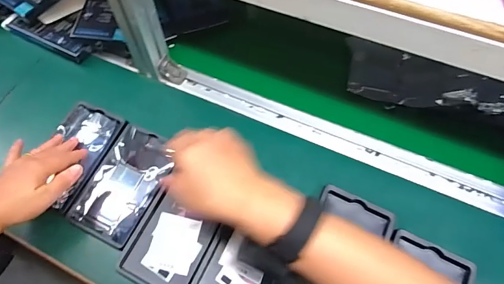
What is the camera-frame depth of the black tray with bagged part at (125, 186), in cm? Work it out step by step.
Edges: (156, 134), (93, 235)
True span parallel to the image plane ≈ 16.1 cm
Span in pixels = √((156 − 93)² + (235 − 134)²) = 119 px
Focal length ≈ 370 px
Distance from the camera = focal length × true span ÷ span in pixels = 370 × 16.1 ÷ 119 = 50.1 cm
